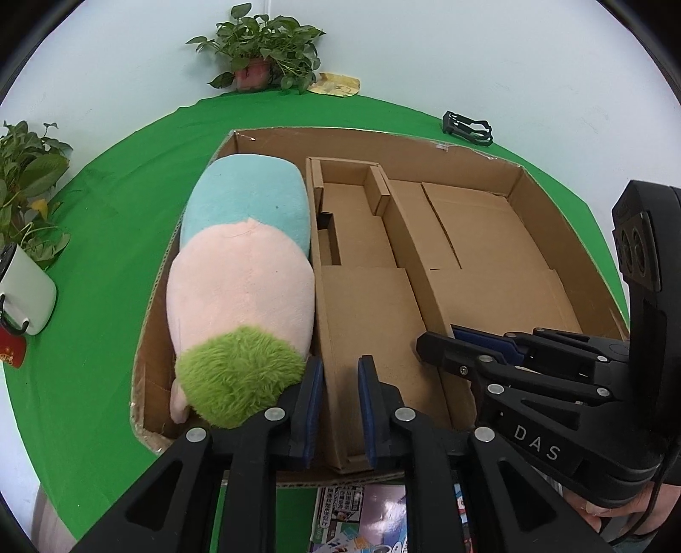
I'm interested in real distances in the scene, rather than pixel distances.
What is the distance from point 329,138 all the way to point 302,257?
0.748 ft

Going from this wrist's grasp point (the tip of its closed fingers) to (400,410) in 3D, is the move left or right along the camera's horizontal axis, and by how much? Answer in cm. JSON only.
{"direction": "right", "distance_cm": 2.1}

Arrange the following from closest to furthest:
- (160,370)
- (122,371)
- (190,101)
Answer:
(160,370)
(122,371)
(190,101)

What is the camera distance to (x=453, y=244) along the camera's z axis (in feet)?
0.915

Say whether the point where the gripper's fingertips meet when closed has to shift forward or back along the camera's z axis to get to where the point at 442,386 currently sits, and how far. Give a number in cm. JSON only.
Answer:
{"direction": "forward", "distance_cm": 2.4}

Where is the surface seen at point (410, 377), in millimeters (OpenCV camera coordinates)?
(43, 49, 150)

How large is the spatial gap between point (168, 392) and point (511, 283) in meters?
0.329

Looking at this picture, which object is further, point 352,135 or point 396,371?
point 352,135

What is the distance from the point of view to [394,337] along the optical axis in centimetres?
16.1

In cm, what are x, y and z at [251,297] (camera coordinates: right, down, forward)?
(-3.8, 0.0, 10.9)

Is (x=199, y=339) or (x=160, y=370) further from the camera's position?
(x=160, y=370)

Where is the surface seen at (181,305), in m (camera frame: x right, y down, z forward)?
(-0.075, 0.004, 0.109)

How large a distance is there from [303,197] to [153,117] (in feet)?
2.806

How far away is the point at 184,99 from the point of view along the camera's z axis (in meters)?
0.590

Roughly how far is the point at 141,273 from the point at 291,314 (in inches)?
9.01

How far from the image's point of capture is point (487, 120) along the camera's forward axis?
58.6 centimetres

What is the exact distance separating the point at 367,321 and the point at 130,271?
0.272 m

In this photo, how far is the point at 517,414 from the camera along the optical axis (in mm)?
69

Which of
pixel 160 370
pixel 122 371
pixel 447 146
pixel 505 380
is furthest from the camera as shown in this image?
pixel 447 146

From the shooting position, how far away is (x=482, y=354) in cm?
11.7

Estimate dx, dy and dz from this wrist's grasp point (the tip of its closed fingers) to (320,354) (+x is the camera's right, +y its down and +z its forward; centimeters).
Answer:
(-1.0, -0.5, 0.2)

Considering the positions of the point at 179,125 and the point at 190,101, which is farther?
the point at 190,101

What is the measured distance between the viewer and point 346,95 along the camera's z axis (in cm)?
69.2

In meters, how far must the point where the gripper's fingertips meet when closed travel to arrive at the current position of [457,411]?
0.081

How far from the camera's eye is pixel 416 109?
68.4cm

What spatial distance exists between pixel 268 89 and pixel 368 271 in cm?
93.2

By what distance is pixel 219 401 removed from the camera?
3.65 inches
